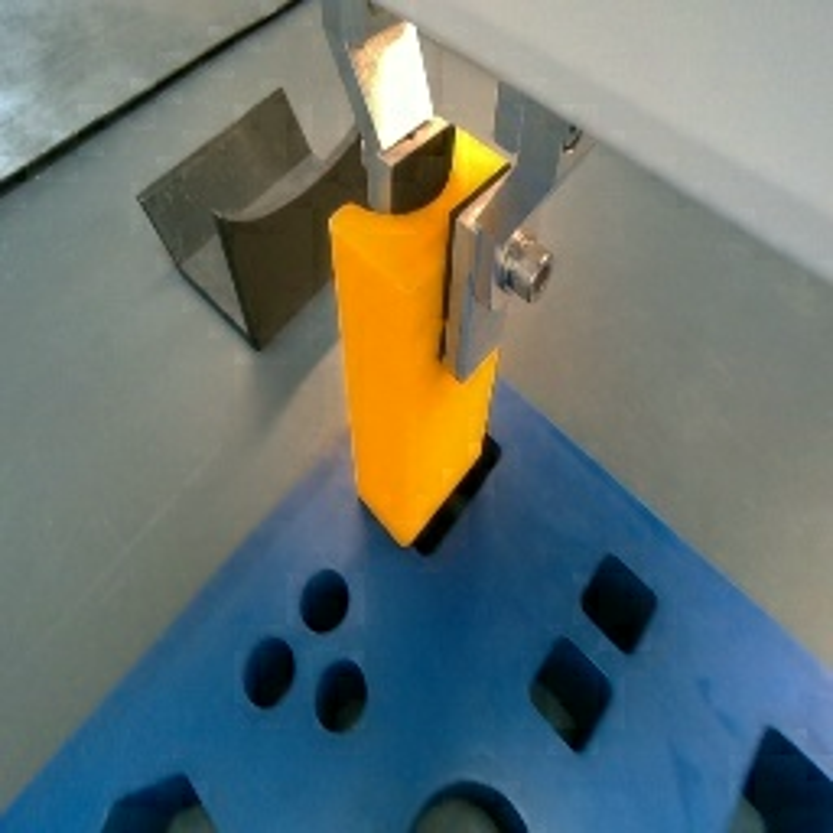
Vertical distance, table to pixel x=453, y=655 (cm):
4.9
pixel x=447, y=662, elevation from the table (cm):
4.8
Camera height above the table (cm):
23.4
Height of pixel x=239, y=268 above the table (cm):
4.9
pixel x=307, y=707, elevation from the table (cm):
4.9
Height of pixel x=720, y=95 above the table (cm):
20.0
